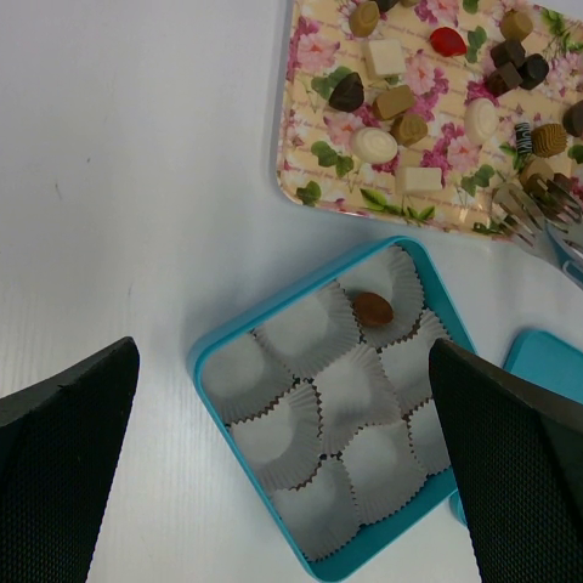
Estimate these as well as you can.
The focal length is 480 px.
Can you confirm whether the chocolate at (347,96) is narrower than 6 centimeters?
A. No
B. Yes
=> B
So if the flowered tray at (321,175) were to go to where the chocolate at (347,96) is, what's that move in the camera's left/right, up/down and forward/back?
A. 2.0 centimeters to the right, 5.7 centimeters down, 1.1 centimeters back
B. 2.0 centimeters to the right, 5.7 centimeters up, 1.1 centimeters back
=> B
